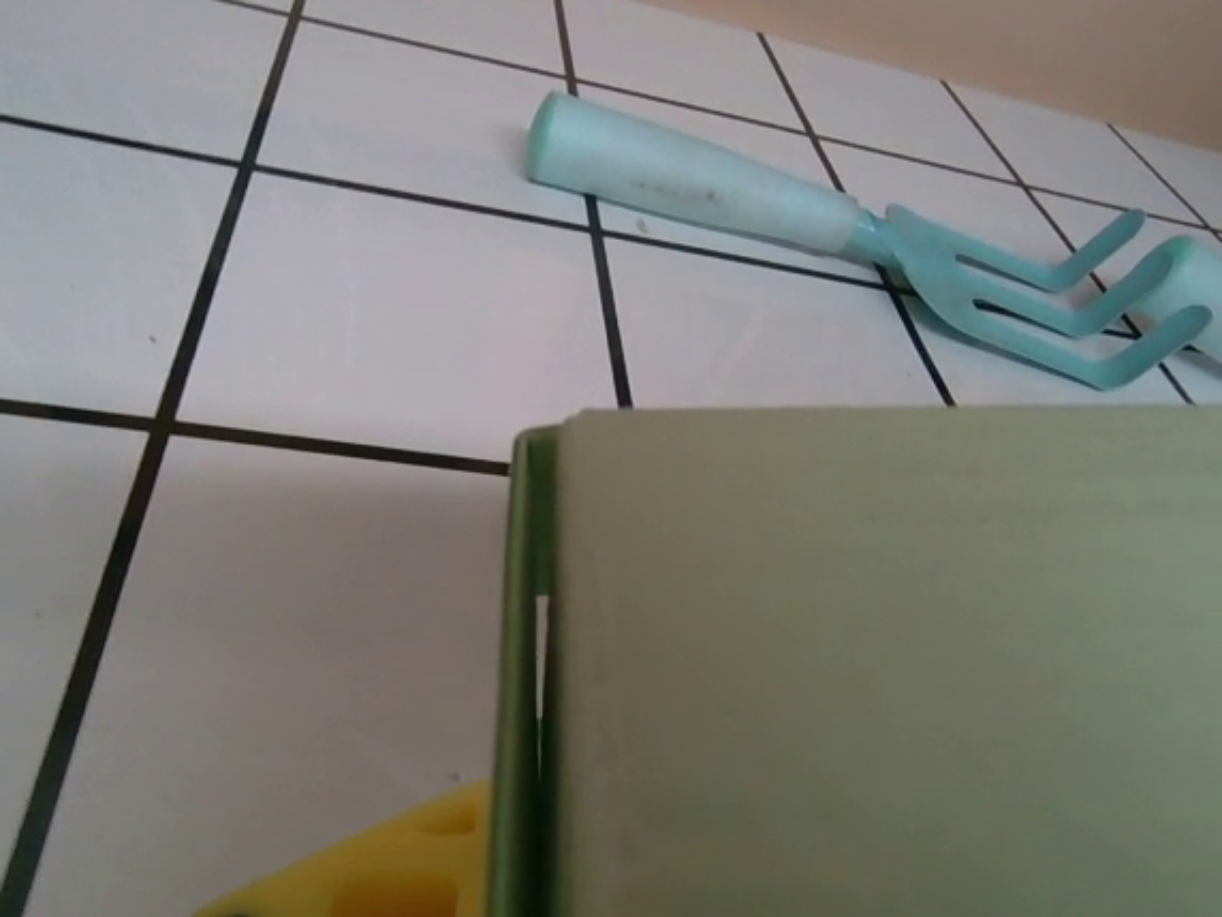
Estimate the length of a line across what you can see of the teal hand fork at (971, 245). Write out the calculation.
Real size ~ 20.1 cm
Edge pixels: (559, 94), (1203, 331)
Size in pixels = sqrt((1203 - 559)**2 + (331 - 94)**2) = 686 px
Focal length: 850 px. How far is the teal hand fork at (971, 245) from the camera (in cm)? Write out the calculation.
Depth = focal length * real size / size in pixels = 850 * 20.1 / 686 = 24.9 cm
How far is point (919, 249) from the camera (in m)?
0.274
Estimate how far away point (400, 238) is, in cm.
22.4
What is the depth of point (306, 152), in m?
0.239
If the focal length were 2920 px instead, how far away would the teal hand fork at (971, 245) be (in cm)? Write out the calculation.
Depth = focal length * real size / size in pixels = 2920 * 20.1 / 686 = 85.6 cm
